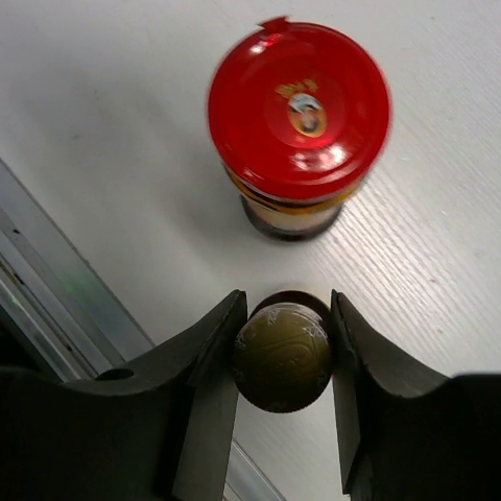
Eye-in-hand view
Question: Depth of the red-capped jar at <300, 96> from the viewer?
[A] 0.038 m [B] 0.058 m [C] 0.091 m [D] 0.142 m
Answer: [D]

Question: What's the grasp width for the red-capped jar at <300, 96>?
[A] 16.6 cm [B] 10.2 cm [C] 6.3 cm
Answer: [C]

